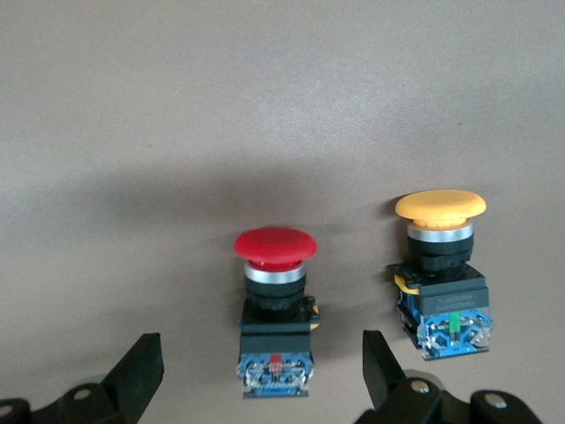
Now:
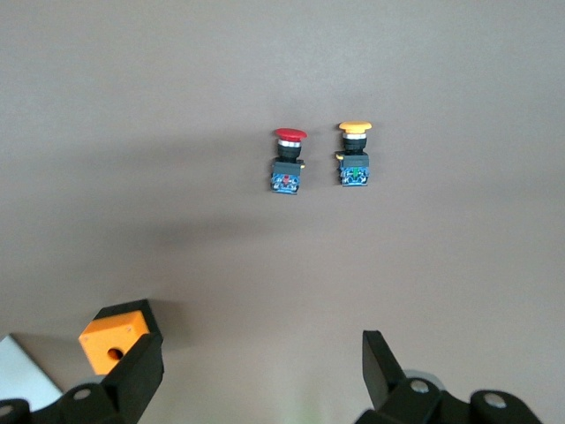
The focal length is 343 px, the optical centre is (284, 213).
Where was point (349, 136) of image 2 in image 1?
[426, 235]
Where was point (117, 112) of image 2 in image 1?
out of view
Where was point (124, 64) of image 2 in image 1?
out of view
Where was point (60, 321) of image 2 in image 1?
out of view
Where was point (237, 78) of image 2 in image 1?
[128, 122]
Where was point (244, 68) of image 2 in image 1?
[140, 97]
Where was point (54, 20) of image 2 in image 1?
out of view
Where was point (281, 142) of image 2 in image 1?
[252, 274]
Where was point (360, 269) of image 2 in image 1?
out of view
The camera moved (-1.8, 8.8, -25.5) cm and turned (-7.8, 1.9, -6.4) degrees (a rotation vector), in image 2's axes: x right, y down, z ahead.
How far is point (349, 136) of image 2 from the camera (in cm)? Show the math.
In image 1: (426, 235)
Lens distortion: small
Corrected for the turn = (426, 235) rotated by (7.8, -1.9, 6.4) degrees = (412, 203)
Parallax in y = 203 - 136 = 67 px
Pixels from centre = 203 - 213 = -10 px
Depth = (focal length * move down - pixels from centre * move ahead) / parallax = (343 * 8.8 - (-10) * (-25.5)) / 67 = (3018.4 - 255) / 67 = 2763.4 / 67 = 41.2 cm
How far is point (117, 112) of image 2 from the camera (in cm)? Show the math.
In image 1: out of view, so can't triangulate
Estimated depth: about 41.3 cm
